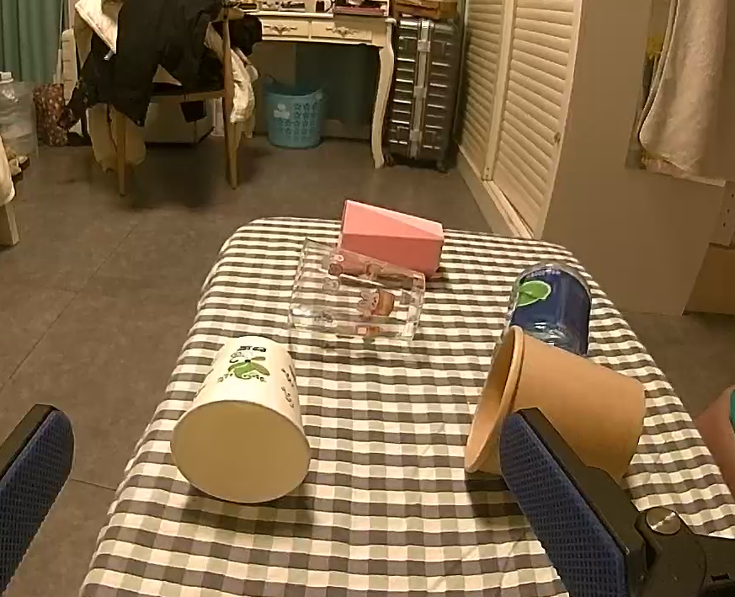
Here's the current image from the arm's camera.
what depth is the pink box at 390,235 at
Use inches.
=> 18.6 inches.
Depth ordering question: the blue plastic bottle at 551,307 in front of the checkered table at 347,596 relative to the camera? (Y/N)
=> N.
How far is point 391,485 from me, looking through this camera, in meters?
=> 0.290 meters.
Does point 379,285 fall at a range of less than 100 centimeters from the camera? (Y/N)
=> Y.
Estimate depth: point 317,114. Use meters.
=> 2.507 meters.
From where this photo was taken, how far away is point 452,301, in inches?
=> 18.7 inches.
